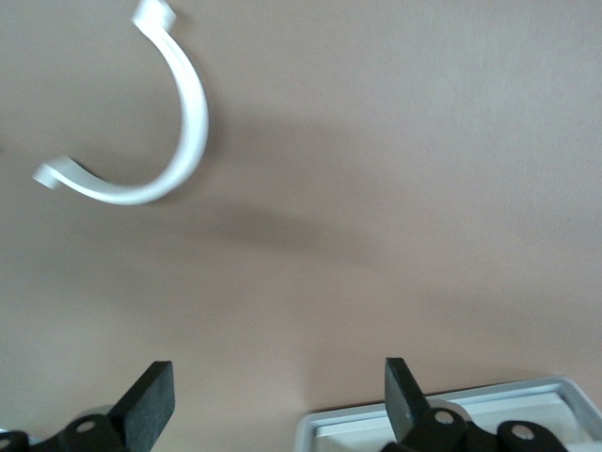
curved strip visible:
yes
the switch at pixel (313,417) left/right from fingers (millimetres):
not in view
